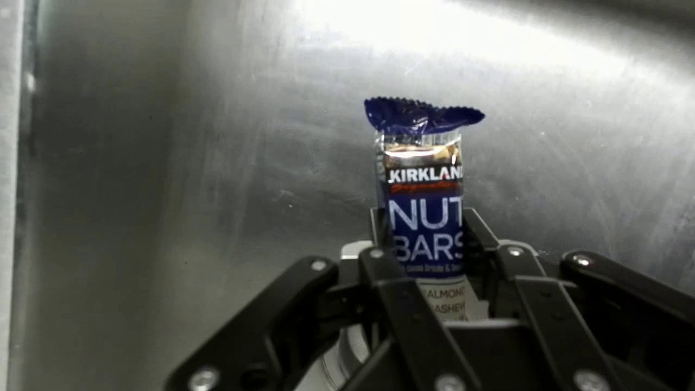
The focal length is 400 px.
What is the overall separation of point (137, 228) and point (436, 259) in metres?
0.22

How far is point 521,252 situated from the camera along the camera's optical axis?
12.7 cm

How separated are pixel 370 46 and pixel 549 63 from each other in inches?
4.24

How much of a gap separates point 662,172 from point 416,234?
0.635ft

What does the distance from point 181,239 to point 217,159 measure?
6.4 centimetres

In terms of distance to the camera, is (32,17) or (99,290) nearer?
(32,17)

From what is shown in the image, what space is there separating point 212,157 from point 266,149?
0.04m

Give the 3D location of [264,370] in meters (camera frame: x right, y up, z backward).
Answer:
(-0.018, -0.037, -0.082)

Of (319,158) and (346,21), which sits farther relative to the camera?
(319,158)

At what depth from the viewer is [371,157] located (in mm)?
260

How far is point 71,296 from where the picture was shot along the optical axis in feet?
0.95

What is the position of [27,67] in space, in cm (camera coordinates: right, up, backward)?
(-20.9, 8.0, -25.6)

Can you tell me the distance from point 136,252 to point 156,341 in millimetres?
71

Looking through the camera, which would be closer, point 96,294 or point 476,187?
point 476,187

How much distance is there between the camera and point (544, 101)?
0.24m

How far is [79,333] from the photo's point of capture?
296mm

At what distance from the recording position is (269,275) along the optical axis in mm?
282

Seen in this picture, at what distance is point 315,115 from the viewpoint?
10.05 inches

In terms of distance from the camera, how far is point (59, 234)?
0.28m

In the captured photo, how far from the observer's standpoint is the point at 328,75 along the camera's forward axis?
24.9 centimetres

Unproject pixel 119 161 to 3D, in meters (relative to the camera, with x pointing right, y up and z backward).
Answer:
(-0.156, 0.020, -0.268)
